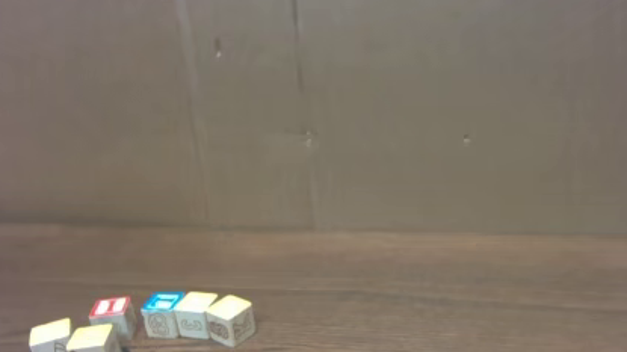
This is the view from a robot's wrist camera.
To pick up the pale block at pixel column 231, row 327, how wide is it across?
3.8 cm

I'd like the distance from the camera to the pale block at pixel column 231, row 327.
The camera is 42.1 cm from the pale block at pixel column 231, row 327.

